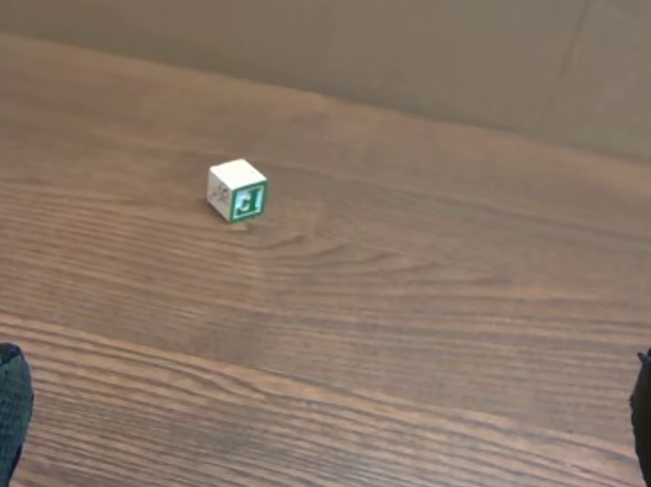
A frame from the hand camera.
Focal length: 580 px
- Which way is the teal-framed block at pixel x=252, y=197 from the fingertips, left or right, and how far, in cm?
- 5.0 centimeters left.
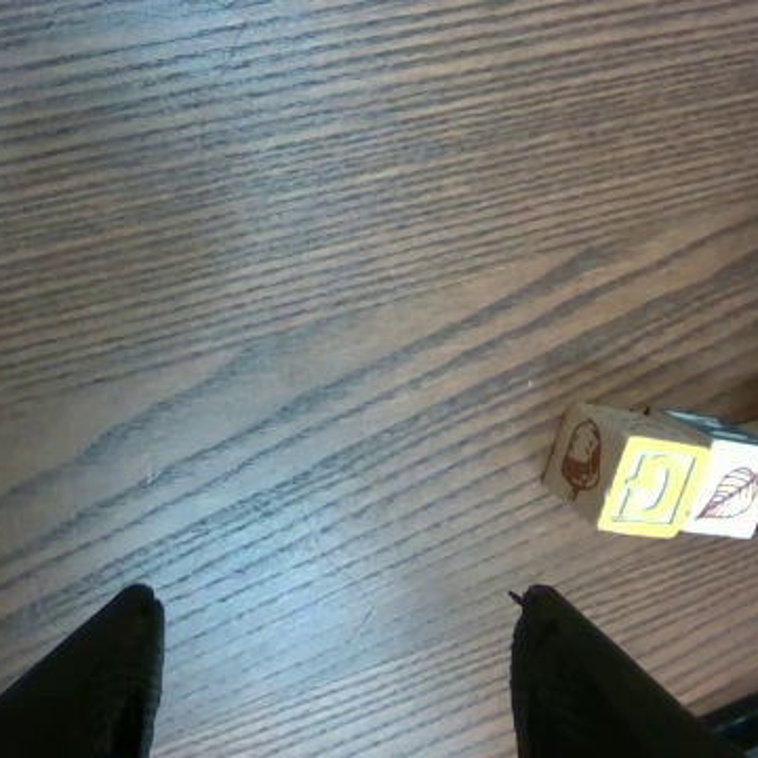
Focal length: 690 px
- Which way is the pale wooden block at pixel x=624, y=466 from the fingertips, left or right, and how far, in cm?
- 8.3 centimeters right.
